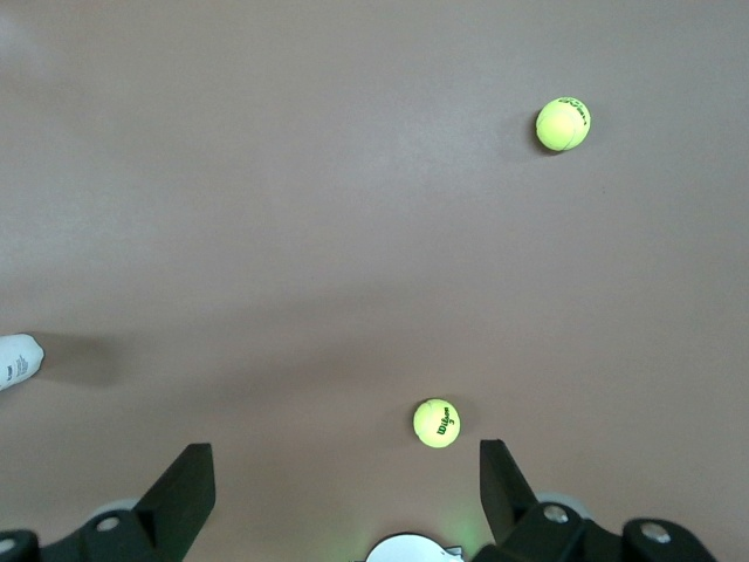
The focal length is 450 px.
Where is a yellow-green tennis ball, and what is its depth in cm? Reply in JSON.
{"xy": [563, 123], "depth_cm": 57.3}
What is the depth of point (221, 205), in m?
0.651
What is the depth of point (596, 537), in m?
0.102
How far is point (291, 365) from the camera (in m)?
0.691
